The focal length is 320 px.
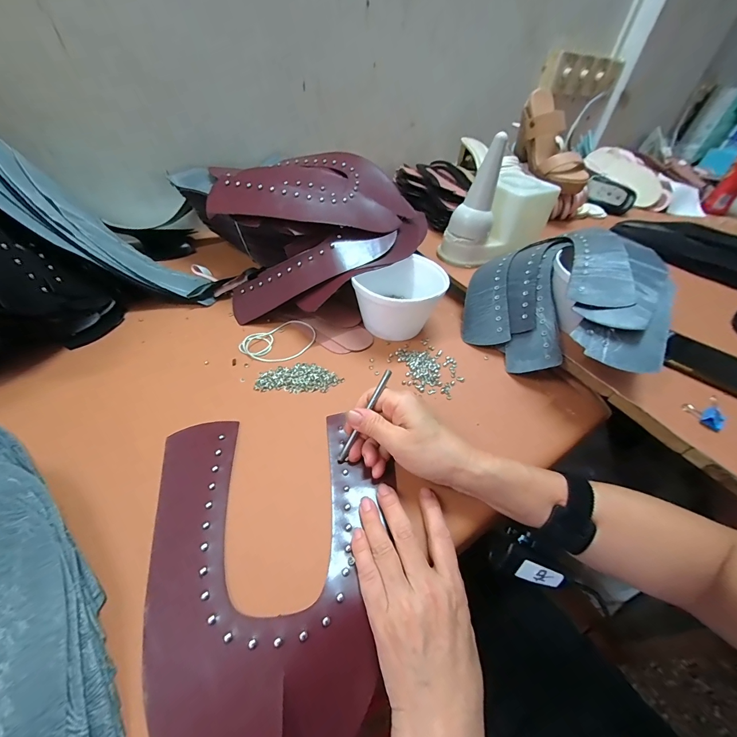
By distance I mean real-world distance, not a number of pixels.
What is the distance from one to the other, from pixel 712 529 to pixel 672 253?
604 millimetres

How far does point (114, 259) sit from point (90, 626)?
0.402 m

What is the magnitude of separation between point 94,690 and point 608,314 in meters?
0.506

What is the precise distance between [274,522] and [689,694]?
113.5 centimetres

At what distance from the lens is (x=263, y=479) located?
1.002 feet

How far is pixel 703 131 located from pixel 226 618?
8.418 ft

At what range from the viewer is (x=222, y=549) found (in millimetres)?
261

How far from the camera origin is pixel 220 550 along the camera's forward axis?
10.25 inches

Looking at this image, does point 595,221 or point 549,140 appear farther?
point 595,221

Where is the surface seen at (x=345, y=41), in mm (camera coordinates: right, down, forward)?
(-43, -599, 595)

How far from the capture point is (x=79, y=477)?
11.26 inches

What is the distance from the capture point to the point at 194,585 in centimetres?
24.0

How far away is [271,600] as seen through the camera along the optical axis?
0.240 m

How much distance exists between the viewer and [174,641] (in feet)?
0.717

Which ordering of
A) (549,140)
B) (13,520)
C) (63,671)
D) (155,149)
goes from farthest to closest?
(549,140) > (155,149) > (13,520) > (63,671)

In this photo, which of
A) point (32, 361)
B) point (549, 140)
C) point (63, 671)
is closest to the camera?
point (63, 671)

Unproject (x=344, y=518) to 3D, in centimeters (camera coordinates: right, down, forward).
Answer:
(-2.1, 13.1, 28.3)

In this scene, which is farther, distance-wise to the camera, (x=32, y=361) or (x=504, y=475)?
(x=32, y=361)

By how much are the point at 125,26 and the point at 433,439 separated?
67.7 cm

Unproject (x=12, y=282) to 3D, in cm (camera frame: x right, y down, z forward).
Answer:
(-36.7, -8.8, 33.4)

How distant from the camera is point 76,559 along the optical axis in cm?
23.6

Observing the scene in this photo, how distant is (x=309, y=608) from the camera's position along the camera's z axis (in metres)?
0.236

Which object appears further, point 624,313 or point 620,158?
point 620,158
